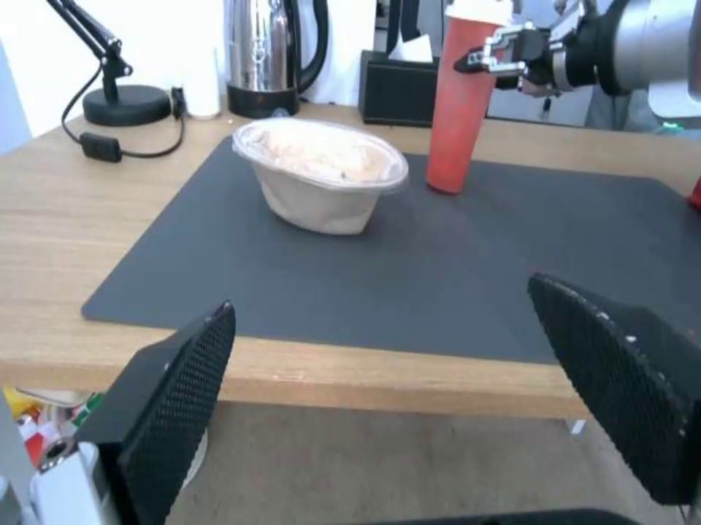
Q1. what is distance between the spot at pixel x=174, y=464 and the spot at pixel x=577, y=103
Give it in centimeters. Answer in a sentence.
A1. The real-world distance between the spot at pixel x=174, y=464 and the spot at pixel x=577, y=103 is approximately 336.0 cm.

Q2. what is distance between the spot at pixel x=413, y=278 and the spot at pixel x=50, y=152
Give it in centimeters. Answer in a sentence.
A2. The real-world distance between the spot at pixel x=413, y=278 and the spot at pixel x=50, y=152 is approximately 55.3 cm.

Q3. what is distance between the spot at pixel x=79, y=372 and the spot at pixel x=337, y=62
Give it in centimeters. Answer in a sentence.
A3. The real-world distance between the spot at pixel x=79, y=372 and the spot at pixel x=337, y=62 is approximately 70.7 cm.

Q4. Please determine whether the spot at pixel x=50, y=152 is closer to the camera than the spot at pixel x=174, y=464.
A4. no

